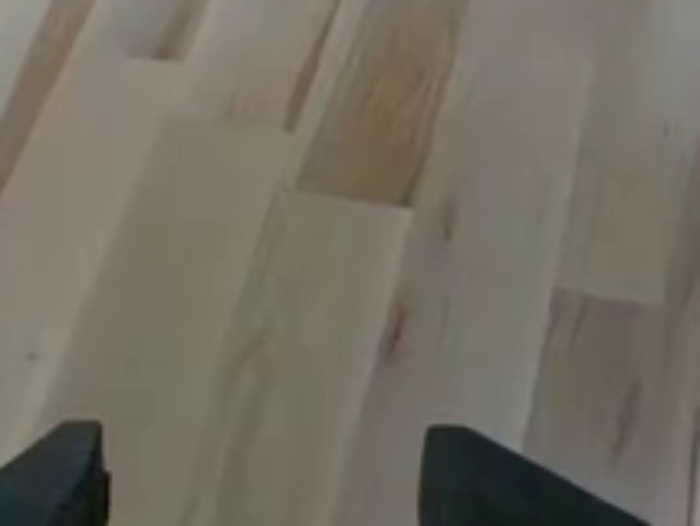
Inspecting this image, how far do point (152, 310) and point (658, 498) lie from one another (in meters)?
0.15

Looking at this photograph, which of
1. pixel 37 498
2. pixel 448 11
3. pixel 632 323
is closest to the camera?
pixel 37 498

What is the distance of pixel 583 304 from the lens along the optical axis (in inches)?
12.49

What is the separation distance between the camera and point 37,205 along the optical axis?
1.132 ft

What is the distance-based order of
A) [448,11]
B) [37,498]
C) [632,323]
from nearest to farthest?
[37,498], [632,323], [448,11]

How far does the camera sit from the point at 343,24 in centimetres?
37.7

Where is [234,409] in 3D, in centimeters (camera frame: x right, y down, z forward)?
(-3.4, 4.2, 30.5)

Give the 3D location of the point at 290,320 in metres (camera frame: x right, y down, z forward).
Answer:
(-0.019, 0.017, 0.319)

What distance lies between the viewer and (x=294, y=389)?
0.31 metres

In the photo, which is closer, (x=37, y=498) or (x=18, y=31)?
(x=37, y=498)

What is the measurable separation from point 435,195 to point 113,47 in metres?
0.13

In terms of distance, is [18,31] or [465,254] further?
[18,31]

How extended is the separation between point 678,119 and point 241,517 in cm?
18.3

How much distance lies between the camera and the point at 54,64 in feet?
1.24

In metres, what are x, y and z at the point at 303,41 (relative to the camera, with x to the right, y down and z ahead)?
(-0.017, -0.077, 0.374)

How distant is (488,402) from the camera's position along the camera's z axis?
0.993ft

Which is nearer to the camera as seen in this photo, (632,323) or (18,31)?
(632,323)

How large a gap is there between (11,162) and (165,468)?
12.7 cm

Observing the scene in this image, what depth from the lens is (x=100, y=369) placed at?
12.32 inches

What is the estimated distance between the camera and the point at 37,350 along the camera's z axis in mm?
317

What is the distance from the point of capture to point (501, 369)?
30.8 cm

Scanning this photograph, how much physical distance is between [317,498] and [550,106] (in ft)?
0.49

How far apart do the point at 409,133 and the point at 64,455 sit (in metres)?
0.27
